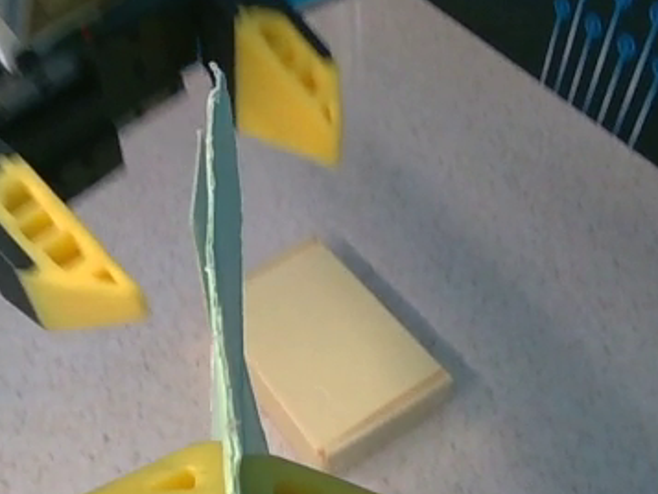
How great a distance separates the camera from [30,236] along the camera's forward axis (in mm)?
219

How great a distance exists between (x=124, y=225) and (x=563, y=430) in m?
0.39

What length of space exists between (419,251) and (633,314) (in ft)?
0.53

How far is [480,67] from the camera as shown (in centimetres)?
75.9

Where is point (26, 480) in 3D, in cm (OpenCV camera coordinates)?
(-20.9, 16.2, 48.1)

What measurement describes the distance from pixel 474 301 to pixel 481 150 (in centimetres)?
17.1

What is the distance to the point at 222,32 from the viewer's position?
279 millimetres

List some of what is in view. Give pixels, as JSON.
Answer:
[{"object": "thin sheet", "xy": [218, 268]}]

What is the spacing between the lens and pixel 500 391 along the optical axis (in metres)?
0.53

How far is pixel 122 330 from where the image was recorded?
55.9cm

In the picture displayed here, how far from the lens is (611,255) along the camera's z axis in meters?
0.60

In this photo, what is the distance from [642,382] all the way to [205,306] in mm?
318

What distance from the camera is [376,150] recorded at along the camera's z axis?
684 mm

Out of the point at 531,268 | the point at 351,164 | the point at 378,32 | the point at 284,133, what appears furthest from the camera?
the point at 378,32

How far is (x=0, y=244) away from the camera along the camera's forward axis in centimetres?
21.1

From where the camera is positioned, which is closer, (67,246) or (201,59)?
(67,246)

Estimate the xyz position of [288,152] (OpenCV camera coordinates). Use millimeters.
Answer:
(-39, -91, 686)

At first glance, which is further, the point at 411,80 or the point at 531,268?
the point at 411,80
